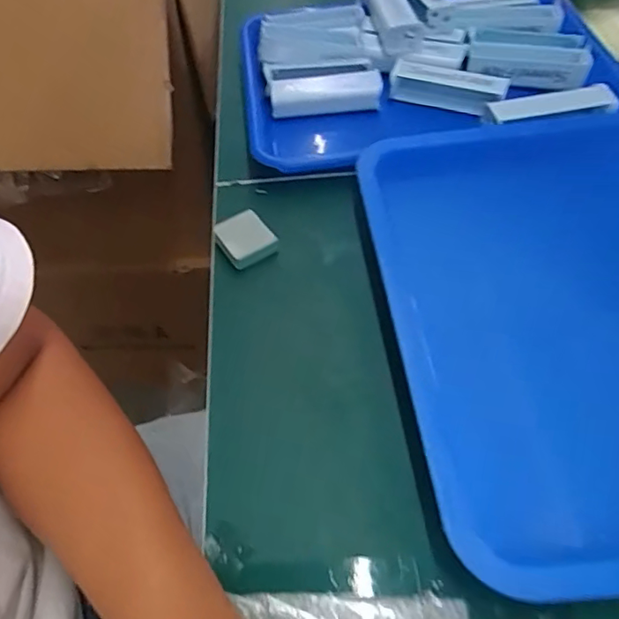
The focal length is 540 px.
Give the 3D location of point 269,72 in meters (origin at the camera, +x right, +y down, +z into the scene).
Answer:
(-0.040, -0.230, 0.510)

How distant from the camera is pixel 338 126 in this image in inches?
20.52

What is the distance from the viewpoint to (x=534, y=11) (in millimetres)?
559

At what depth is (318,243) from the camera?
1.413 feet

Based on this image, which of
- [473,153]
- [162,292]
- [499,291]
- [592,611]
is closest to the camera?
[592,611]

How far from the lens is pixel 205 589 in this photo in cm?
26.5

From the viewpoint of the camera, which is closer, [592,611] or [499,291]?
[592,611]

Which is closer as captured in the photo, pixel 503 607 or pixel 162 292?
pixel 503 607

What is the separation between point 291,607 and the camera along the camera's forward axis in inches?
11.22

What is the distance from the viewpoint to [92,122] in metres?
0.531

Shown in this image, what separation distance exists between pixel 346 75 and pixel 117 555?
0.445 meters

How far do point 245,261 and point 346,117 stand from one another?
201 mm

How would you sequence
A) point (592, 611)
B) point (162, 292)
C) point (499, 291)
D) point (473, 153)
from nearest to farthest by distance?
point (592, 611) → point (473, 153) → point (499, 291) → point (162, 292)

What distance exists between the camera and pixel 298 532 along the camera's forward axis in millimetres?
308

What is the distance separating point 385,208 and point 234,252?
0.147 metres

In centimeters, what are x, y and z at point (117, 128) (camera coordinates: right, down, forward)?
(-19.9, -18.8, 53.3)

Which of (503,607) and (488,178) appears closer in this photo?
(503,607)

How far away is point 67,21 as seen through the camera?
0.483m

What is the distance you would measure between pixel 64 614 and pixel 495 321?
0.407 meters

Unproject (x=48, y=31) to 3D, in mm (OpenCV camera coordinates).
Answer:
(-253, -270, 487)

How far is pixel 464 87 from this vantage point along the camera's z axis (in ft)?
1.649

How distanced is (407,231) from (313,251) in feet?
0.344

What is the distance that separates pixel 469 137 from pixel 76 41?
0.375 metres
